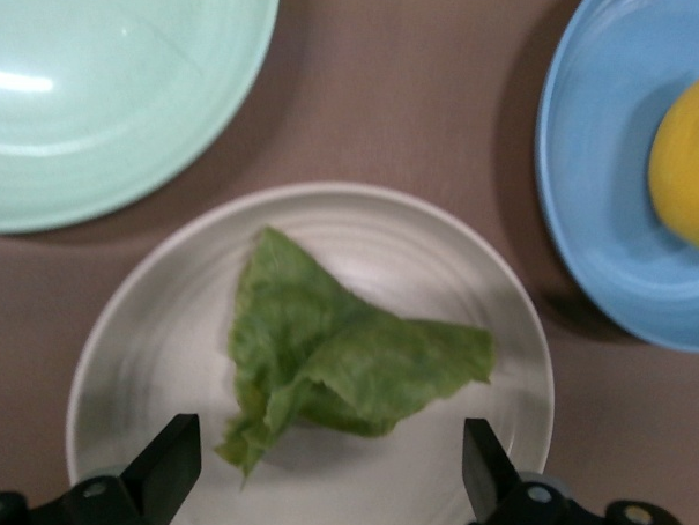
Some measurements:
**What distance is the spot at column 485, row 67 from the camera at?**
Around 8.1 inches

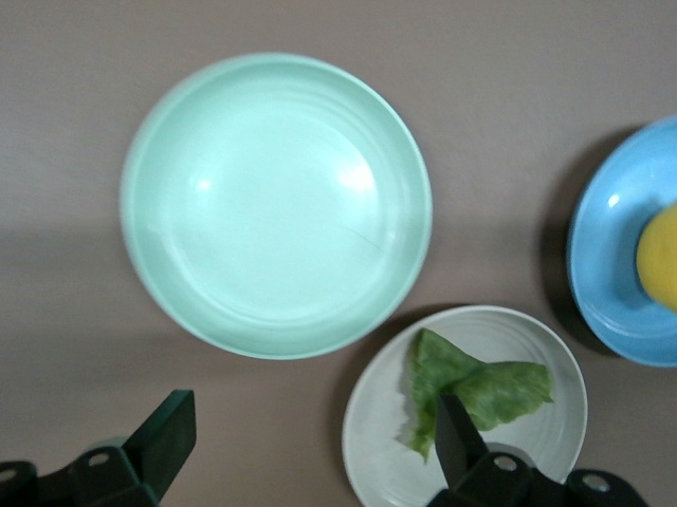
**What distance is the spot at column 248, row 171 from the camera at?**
Around 11.1 inches

